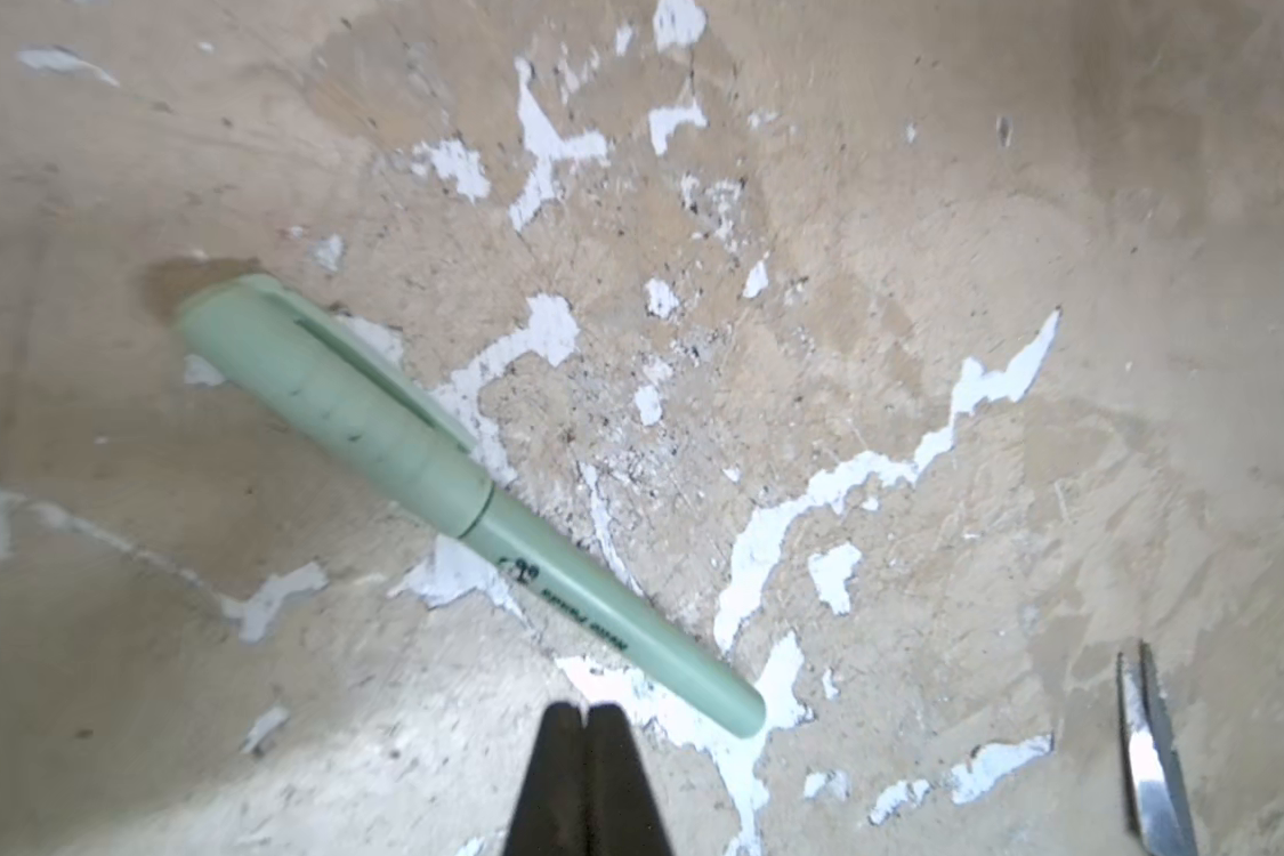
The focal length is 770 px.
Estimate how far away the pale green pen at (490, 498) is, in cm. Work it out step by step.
Physical size ~ 14.5 cm
Edges: (160, 263), (756, 688)
Size in pixels = sqrt((756 - 160)**2 + (688 - 263)**2) = 732 px
Depth = focal length * physical size / size in pixels = 770 * 14.5 / 732 = 15.3 cm
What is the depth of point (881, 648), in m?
0.190
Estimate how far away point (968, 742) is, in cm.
20.1
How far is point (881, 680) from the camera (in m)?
0.189
